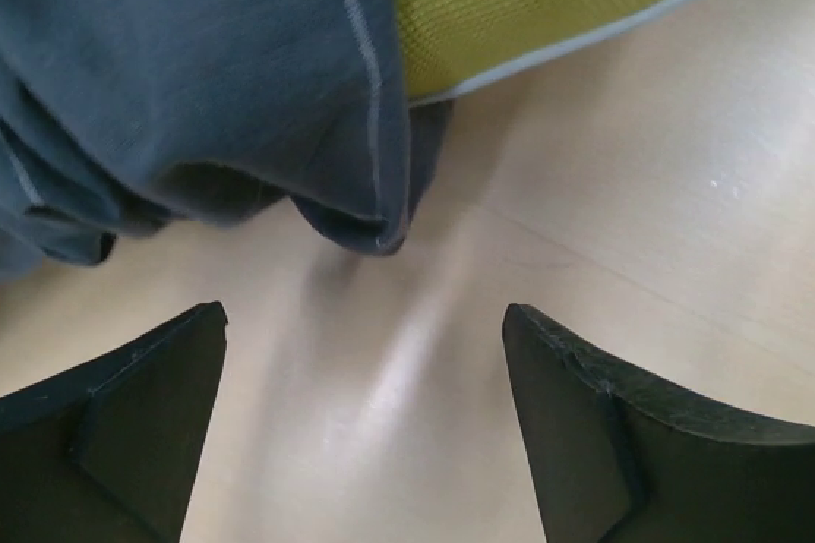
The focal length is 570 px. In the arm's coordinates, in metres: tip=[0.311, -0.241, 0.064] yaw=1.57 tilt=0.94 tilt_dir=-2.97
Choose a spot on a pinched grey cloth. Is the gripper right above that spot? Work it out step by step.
Pinched grey cloth: at (179, 90)
Spot straight below the gripper: (403, 302)
Offset right in the picture: about -0.014 m
Offset up in the picture: about 0.042 m
Picture right, in the arm's axes = (cos(yaw), sin(yaw)) = (cos(1.57), sin(1.57)) = (0.001, 1.000)
Picture up, in the arm's axes = (-sin(yaw), cos(yaw)) = (-1.000, 0.001)
Move = offset right * picture right + offset up * picture up = -0.014 * (0.001, 1.000) + 0.042 * (-1.000, 0.001) = (-0.042, -0.014) m
Target = tip + move = (0.311, -0.241) + (-0.042, -0.014) = (0.269, -0.255) m
Distance to move = sqrt((-0.042)^2 + (-0.014)^2) = 0.044 m
Lined up (within 0.02 m)? 0.044 >= 0.02, so no
